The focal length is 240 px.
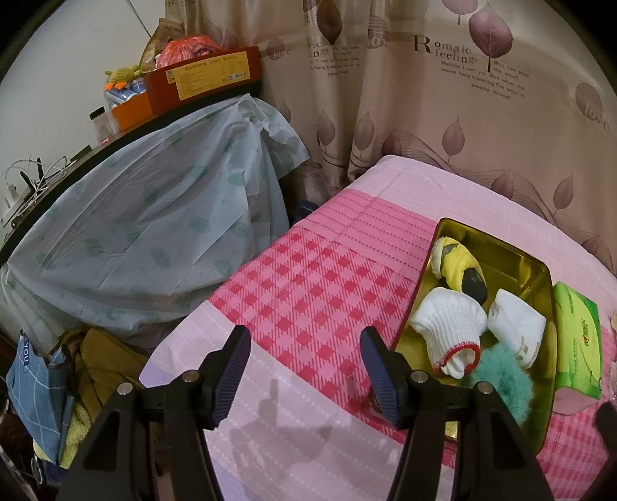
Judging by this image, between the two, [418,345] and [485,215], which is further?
[485,215]

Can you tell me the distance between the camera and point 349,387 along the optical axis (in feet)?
0.606

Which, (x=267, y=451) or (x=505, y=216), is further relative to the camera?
(x=505, y=216)

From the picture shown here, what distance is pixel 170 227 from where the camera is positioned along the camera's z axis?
573 millimetres

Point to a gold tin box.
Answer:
[534,270]

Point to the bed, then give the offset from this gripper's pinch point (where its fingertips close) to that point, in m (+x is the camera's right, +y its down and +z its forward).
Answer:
(309, 278), offset (0.006, -0.020, 0.140)

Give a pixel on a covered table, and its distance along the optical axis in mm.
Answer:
(154, 200), 512 mm

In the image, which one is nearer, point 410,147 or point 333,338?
point 333,338

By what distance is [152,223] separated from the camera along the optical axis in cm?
53.2

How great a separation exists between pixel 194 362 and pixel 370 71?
1.780 feet

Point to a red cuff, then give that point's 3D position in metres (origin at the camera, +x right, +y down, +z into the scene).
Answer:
(461, 347), at (0.119, 0.063, 0.144)

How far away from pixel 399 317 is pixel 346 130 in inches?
17.79

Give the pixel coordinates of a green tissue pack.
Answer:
[577,343]

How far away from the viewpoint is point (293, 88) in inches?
21.48

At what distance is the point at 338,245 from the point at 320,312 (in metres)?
0.100

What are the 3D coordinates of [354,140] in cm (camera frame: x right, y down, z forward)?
(11.0, -27.5, 46.0)

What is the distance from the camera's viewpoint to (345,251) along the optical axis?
294mm

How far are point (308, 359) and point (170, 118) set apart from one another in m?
0.621

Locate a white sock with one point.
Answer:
(517, 324)

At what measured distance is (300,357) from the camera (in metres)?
0.209

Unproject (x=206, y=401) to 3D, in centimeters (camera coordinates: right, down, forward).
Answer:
(-3.3, 4.6, 6.5)

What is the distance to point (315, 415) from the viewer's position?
0.170 m

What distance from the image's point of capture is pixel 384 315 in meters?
0.229
